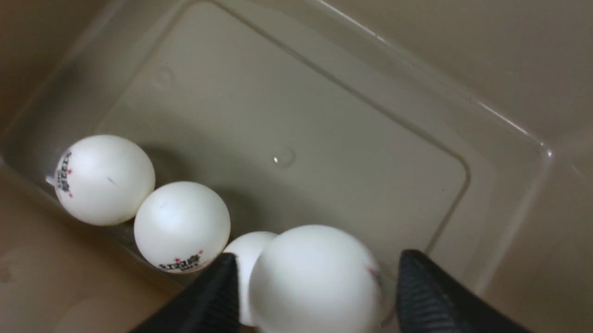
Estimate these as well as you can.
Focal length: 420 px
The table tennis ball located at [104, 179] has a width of 3.7 centimeters.
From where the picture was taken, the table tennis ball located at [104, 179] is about 17.0 centimeters away.
